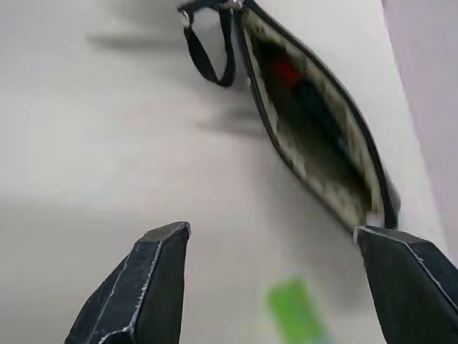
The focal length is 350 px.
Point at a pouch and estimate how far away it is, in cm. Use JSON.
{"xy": [272, 54], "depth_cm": 19.5}
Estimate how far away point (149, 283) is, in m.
0.066
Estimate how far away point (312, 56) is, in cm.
18.3
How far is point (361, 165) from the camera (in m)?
0.186
